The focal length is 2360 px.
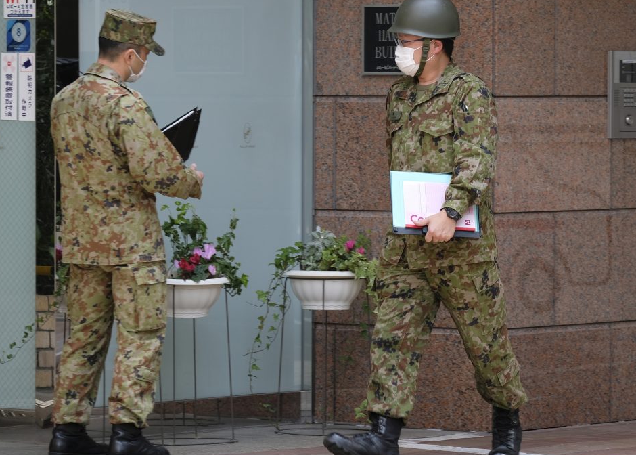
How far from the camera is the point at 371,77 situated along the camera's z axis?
13.2 meters

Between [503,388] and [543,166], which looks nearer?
[503,388]

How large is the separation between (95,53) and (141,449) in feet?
8.97

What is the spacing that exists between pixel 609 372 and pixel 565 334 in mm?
526

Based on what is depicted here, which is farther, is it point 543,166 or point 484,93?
point 543,166

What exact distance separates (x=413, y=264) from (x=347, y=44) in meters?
3.04

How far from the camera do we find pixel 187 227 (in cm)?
1241

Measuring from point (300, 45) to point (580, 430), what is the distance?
273 centimetres

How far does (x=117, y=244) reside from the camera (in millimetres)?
10663

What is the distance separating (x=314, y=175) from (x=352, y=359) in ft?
3.55

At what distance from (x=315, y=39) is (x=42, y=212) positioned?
1.89m

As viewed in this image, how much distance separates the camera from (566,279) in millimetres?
13383

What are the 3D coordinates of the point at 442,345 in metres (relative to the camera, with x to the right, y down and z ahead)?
(0.68, 0.65, 12.96)

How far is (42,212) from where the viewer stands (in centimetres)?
1281

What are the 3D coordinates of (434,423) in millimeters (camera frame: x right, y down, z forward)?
(645, 1088, 13123)

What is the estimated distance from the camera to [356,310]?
43.8 ft

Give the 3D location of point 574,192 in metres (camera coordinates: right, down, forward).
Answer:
(1.45, -0.20, 13.38)

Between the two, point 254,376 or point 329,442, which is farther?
point 254,376

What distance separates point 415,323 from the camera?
10.5 metres

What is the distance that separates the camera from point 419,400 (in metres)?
13.1

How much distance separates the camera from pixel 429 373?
42.8ft
